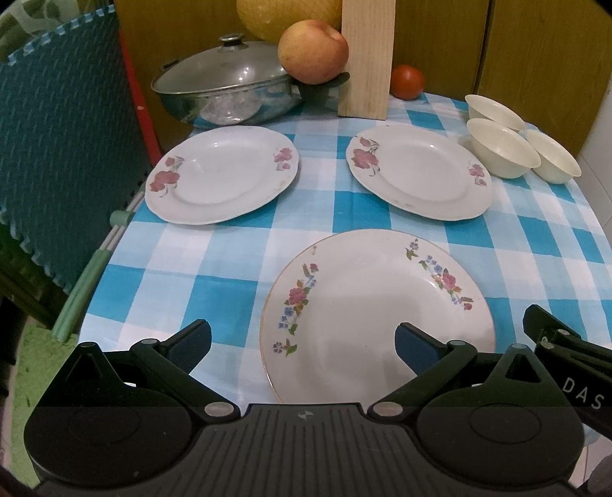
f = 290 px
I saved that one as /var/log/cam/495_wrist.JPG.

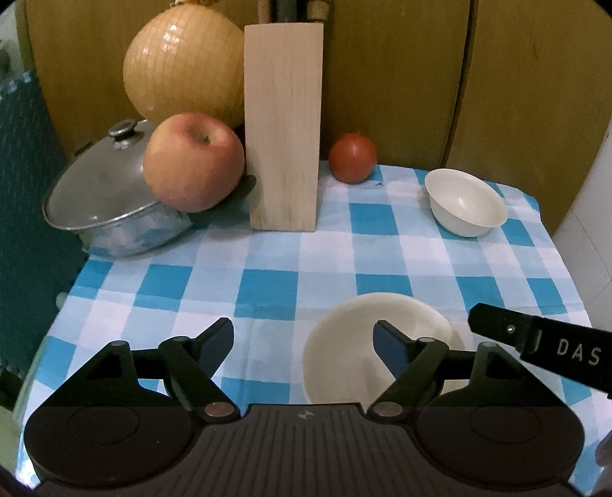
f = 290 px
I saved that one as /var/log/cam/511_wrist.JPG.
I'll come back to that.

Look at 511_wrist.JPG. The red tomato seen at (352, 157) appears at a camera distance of 337 millimeters.
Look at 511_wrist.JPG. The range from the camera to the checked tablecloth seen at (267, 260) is 271 millimeters.
